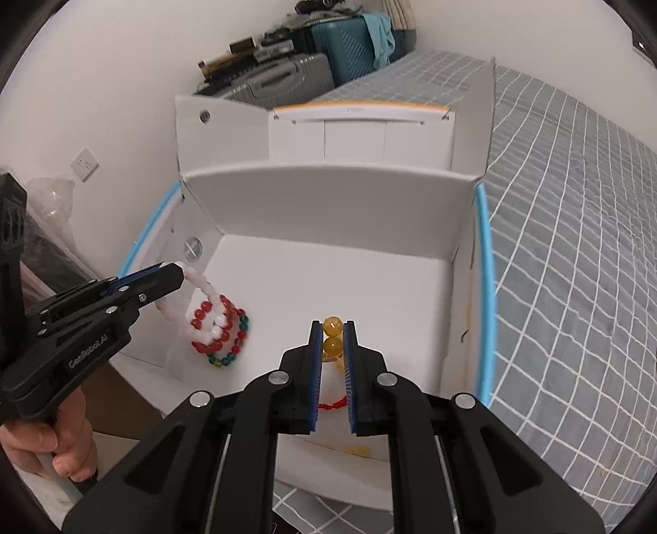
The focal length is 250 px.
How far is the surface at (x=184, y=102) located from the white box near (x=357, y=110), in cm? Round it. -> 28 centimeters
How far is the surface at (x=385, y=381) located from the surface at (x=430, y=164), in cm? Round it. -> 40 centimeters
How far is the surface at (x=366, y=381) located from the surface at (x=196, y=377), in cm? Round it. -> 27 centimeters
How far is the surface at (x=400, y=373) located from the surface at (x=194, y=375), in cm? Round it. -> 24 centimeters
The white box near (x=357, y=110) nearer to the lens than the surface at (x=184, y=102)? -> no
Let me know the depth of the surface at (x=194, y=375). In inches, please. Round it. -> 10 inches
